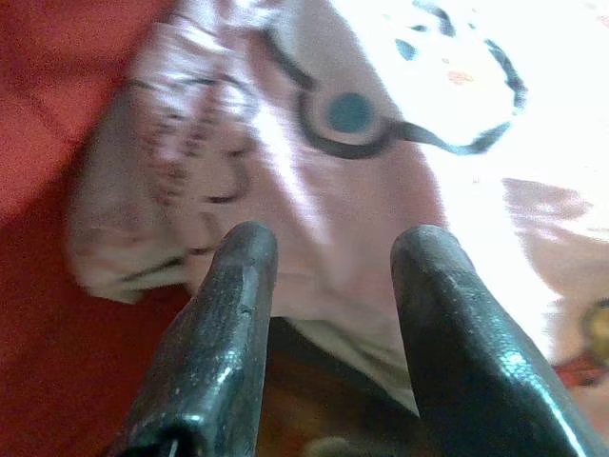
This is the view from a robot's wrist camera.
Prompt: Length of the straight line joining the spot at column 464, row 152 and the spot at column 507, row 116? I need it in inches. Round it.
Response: Roughly 2 in

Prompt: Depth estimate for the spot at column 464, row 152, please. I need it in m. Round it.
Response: Roughly 0.22 m

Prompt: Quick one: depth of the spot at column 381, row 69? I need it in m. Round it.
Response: Roughly 0.23 m

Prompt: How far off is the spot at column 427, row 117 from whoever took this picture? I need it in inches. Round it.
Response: Roughly 9 in

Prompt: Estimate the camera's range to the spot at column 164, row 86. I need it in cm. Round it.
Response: Roughly 26 cm

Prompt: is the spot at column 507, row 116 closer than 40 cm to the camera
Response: Yes

